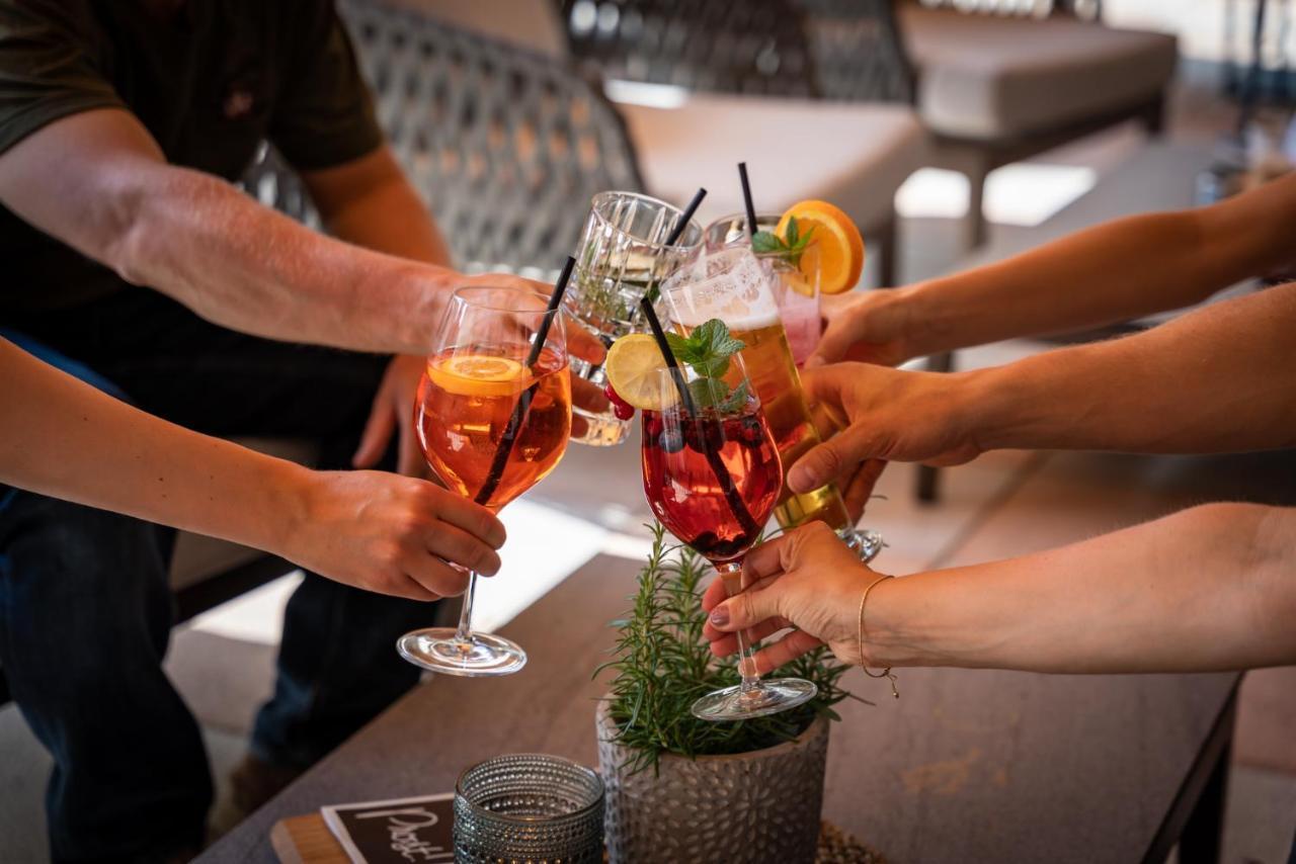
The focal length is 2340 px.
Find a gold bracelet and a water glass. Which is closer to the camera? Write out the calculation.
Gold bracelet: at (862, 638), depth ~ 124.3 cm
Water glass: at (620, 280), depth ~ 139.5 cm
Comparison: 124.3 < 139.5
Closer to the camera: gold bracelet
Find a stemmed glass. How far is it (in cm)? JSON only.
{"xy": [490, 438], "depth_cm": 129.3}
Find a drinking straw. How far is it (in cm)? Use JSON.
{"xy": [528, 393], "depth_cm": 128.7}
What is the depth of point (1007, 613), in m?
1.213
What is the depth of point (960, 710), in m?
1.510
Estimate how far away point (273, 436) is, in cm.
195.4
